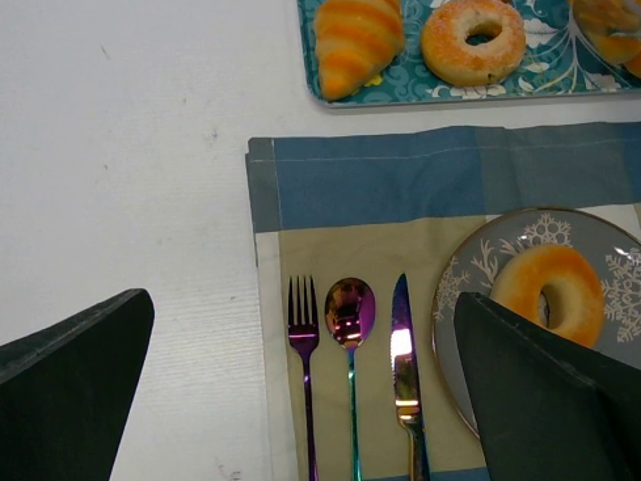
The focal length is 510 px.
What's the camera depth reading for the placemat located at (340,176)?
43.6 cm.
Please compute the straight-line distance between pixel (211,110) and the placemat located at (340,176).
12.8 cm.
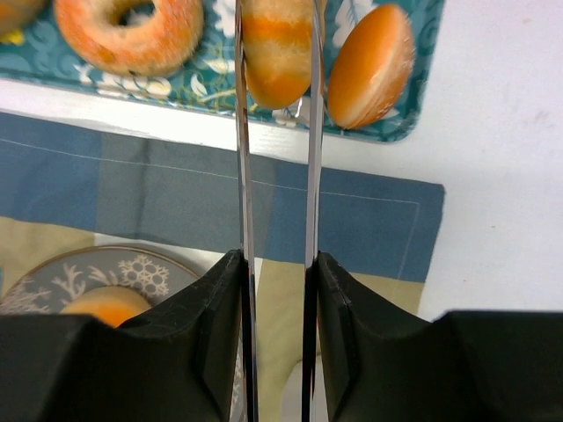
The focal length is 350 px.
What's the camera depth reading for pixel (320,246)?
28.3 cm.
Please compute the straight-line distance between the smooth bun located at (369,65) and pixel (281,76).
6.4 cm.
